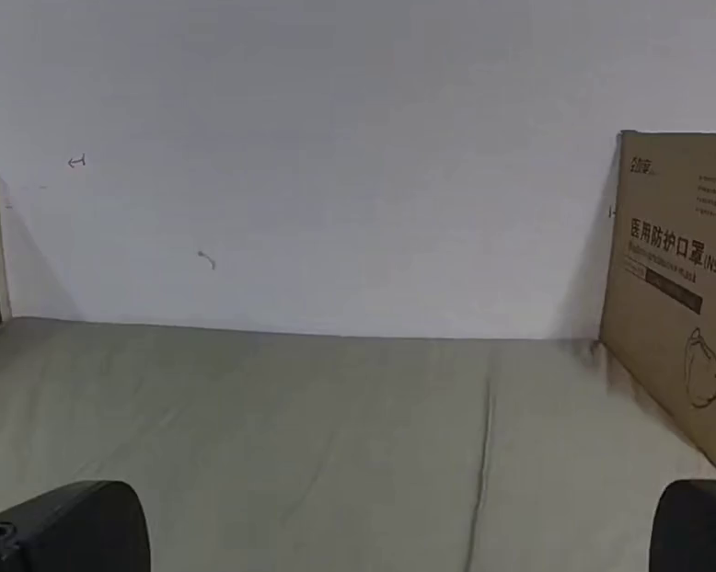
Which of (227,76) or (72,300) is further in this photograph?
(72,300)

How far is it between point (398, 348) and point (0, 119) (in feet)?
3.73

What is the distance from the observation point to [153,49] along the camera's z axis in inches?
40.96

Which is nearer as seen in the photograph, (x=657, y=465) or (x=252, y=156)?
(x=657, y=465)

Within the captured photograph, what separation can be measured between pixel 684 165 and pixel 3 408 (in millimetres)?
1269

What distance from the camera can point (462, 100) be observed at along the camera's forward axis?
3.450ft

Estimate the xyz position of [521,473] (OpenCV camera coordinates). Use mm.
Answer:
(221, 261, 670)

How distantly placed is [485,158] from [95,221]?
918mm

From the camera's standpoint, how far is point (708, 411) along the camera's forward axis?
69.3 centimetres

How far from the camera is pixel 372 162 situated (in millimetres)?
1096

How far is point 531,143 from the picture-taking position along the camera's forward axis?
3.511 feet

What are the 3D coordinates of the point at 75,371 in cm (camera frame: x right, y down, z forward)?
(-55.1, 17.2, 92.4)

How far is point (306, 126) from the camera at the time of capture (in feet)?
3.54

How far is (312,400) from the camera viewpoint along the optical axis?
2.873ft

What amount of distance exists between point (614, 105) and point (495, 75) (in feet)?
0.94

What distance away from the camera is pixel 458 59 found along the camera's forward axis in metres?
1.03

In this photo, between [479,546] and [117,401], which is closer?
[479,546]

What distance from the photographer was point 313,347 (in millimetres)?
1107

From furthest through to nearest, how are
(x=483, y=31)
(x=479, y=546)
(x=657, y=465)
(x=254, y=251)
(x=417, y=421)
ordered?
(x=254, y=251), (x=483, y=31), (x=417, y=421), (x=657, y=465), (x=479, y=546)

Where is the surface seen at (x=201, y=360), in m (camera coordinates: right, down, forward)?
(-0.316, 0.150, 1.021)

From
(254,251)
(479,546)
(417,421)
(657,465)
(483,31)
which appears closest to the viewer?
(479,546)

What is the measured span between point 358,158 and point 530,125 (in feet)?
1.26

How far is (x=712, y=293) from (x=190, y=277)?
1.06 m
